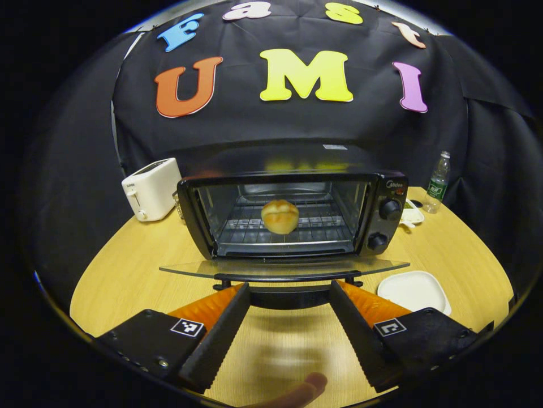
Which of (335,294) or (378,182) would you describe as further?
(378,182)

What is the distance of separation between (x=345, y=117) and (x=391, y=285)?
1.993ft

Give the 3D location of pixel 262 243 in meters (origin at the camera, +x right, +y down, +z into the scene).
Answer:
(-0.018, 0.081, 0.315)

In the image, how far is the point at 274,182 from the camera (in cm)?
21.9

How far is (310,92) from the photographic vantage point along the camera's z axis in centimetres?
51.2

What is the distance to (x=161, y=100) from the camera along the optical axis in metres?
0.527

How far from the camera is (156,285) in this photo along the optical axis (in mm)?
270

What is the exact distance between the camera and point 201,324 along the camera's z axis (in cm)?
7.1

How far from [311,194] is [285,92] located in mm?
429

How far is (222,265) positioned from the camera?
12.18 inches

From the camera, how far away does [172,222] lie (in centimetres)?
47.0

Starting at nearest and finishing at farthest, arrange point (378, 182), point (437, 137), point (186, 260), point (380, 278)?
point (378, 182) < point (380, 278) < point (186, 260) < point (437, 137)

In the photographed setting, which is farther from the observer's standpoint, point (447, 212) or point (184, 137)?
point (184, 137)

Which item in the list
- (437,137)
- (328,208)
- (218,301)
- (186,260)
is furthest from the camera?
(437,137)

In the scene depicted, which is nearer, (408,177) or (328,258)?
(328,258)

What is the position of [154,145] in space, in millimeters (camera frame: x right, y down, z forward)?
(-506, -278, 617)

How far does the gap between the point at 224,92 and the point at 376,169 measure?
1.992ft

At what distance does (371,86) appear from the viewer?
1.522 feet

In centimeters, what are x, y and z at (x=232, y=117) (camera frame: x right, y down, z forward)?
(-14.8, -34.9, 56.7)

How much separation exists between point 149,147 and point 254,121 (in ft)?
1.578

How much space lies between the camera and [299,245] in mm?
309

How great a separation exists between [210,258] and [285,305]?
0.721 ft

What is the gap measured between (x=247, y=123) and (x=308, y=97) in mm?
240
